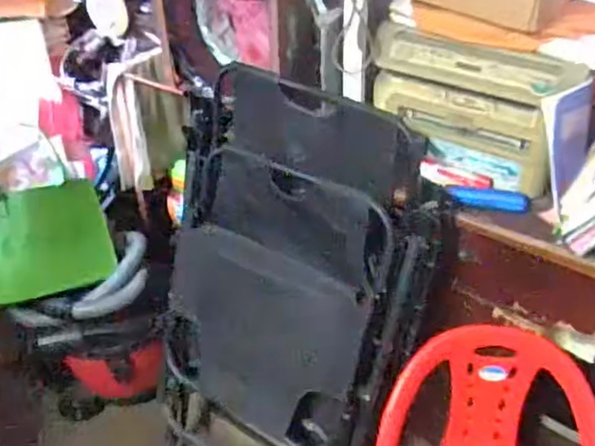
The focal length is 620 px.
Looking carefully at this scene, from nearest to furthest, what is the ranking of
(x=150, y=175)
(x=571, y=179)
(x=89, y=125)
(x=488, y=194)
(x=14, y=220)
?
(x=571, y=179) → (x=488, y=194) → (x=14, y=220) → (x=150, y=175) → (x=89, y=125)

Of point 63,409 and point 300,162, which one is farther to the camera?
point 63,409

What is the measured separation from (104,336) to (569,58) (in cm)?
132.1

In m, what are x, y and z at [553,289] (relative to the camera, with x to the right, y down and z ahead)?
(0.528, 0.137, 1.248)

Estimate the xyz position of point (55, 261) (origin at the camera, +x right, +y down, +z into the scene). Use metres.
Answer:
(-0.614, 0.099, 1.657)

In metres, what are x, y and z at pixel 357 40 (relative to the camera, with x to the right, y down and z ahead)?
(0.121, -0.365, 1.242)

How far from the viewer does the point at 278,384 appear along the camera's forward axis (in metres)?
1.46

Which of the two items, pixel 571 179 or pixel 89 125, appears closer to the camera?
pixel 571 179

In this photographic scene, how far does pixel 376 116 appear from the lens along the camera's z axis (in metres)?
1.21

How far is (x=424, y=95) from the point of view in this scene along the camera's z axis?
1.28m

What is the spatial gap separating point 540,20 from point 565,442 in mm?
987

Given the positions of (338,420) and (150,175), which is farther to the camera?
(150,175)

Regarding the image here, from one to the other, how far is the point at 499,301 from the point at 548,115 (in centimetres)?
42.5

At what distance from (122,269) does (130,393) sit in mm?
337

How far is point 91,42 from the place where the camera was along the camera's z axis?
199.8 cm

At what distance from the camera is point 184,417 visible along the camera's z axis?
1713 mm

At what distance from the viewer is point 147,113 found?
1826 millimetres

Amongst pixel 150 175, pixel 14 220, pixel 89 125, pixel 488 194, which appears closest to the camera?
pixel 488 194

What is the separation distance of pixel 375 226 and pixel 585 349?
0.54m

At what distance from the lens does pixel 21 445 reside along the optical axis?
1.64 metres

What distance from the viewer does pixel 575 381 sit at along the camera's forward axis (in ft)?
4.14

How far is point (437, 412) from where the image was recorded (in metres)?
1.37

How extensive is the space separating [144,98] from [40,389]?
2.720ft
